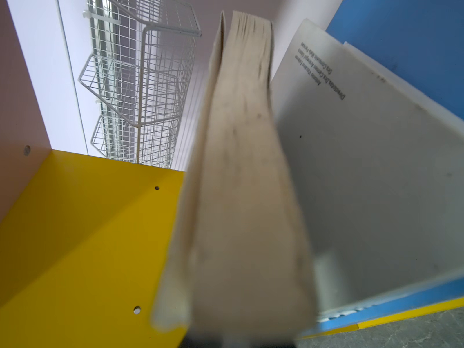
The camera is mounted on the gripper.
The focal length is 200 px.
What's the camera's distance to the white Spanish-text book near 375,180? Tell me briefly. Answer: Maybe 79 mm.
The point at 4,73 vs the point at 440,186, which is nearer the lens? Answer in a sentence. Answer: The point at 440,186 is closest.
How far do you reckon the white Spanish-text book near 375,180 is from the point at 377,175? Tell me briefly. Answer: Around 2 mm.
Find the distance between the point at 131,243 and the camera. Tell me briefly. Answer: Looks like 212 mm.
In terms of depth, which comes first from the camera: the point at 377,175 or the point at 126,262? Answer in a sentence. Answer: The point at 377,175 is closer.
